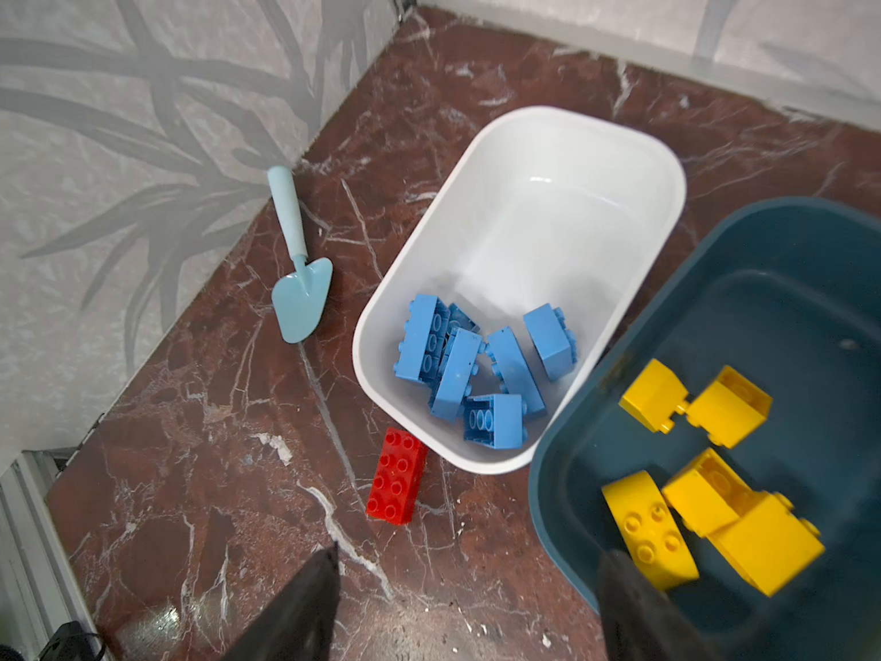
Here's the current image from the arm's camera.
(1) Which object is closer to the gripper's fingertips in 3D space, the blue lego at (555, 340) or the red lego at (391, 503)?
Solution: the blue lego
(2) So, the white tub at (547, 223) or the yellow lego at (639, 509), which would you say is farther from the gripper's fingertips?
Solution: the white tub
